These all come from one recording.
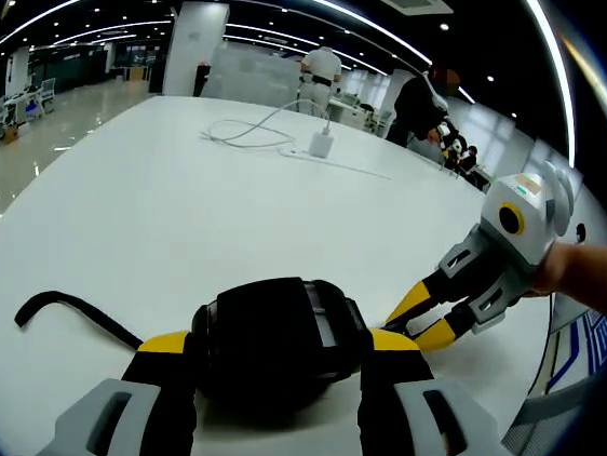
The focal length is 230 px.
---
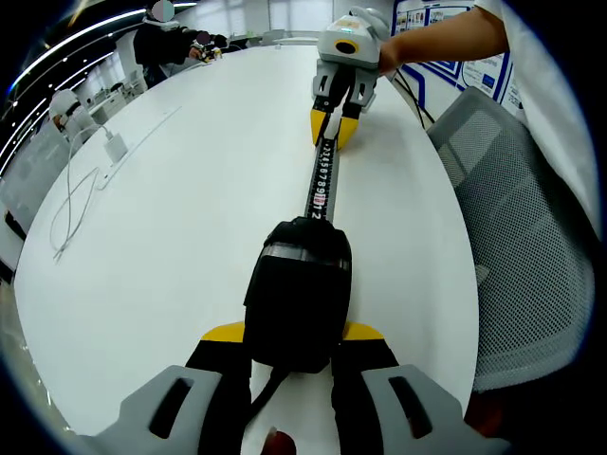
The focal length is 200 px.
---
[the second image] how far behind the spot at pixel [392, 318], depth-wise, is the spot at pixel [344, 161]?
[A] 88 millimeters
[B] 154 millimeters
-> A
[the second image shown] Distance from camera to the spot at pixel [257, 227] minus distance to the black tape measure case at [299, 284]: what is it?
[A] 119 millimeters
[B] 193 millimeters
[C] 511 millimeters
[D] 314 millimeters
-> A
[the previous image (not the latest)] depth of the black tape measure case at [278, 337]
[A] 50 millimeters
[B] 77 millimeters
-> B
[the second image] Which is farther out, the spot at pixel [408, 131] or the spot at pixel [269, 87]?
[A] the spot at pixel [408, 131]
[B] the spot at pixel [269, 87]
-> B
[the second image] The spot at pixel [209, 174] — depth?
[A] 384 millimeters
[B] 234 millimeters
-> B
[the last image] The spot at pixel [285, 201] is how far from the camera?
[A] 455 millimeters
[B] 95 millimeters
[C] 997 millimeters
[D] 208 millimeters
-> D
